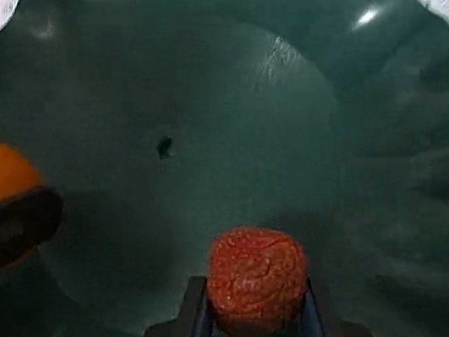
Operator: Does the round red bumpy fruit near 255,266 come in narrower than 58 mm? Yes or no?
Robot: Yes
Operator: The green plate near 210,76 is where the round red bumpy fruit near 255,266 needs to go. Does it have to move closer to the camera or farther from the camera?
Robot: Farther
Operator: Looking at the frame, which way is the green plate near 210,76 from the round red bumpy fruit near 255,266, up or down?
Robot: Up
